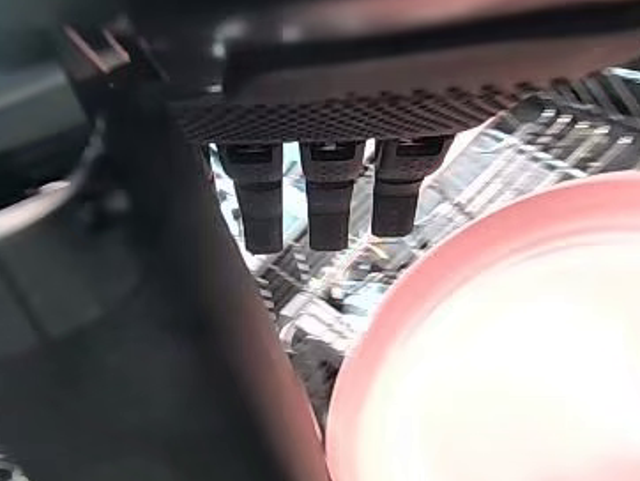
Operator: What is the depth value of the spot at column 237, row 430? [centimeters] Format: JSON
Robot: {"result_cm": 6.0}
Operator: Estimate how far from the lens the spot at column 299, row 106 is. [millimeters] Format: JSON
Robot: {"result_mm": 73}
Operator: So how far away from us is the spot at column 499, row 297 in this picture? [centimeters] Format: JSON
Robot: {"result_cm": 26.8}
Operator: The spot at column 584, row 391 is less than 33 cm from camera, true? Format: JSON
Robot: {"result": true}
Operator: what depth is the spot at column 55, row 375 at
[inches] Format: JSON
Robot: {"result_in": 2.0}
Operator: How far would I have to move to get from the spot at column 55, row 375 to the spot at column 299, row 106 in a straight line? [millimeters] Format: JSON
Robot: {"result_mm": 45}
